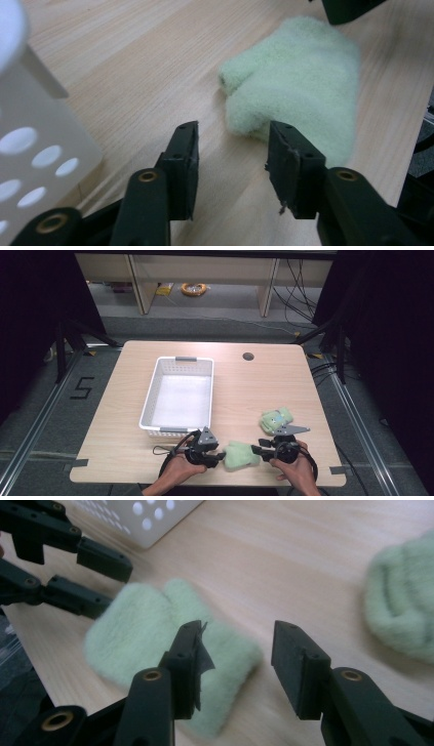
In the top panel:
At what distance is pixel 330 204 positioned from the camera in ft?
0.20

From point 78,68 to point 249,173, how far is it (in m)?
0.12

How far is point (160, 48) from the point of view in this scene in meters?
0.15

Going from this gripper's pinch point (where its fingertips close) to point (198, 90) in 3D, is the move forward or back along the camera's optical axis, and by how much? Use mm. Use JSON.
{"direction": "forward", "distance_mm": 26}

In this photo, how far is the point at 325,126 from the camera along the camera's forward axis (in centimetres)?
9.4

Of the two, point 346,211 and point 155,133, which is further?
point 155,133

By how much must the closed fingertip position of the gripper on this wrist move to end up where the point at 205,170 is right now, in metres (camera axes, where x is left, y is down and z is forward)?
(0.016, 0.017, 0.004)

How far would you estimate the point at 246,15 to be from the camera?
0.582 ft

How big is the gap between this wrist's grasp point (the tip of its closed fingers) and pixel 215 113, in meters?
0.03

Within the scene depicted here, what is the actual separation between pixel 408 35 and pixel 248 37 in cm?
14.0

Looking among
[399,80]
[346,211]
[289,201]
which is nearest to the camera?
[346,211]

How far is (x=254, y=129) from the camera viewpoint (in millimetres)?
103

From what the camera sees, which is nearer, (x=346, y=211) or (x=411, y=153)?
(x=346, y=211)

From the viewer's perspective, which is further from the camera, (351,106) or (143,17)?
(143,17)

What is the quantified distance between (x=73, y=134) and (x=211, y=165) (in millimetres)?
65

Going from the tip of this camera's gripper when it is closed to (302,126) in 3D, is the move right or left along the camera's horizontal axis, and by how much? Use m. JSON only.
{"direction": "right", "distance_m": 0.025}

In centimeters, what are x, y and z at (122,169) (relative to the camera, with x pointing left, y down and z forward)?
(4.8, 2.4, 11.2)

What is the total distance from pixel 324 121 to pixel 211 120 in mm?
61

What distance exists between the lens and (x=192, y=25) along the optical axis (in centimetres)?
16.6

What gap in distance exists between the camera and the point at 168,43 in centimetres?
15.5

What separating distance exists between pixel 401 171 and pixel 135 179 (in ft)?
0.49

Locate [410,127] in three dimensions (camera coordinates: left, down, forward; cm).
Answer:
(-12.7, 0.3, 14.5)

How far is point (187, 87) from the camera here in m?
0.14

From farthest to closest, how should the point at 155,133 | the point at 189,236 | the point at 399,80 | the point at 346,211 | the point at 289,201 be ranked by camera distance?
the point at 399,80
the point at 155,133
the point at 189,236
the point at 289,201
the point at 346,211

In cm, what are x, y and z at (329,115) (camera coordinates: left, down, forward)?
(-5.3, -0.4, 10.4)

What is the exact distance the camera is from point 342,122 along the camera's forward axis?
105mm

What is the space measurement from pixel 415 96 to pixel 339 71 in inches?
3.22
